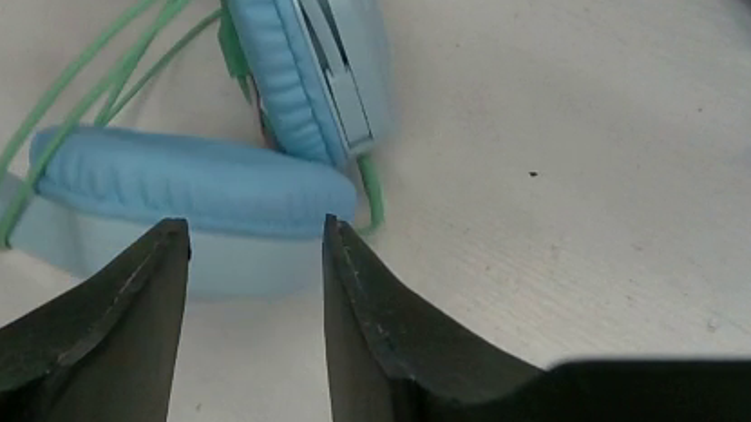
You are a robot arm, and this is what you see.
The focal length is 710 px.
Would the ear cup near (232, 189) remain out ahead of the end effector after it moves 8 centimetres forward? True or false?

false

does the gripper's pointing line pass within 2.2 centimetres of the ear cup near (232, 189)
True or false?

false

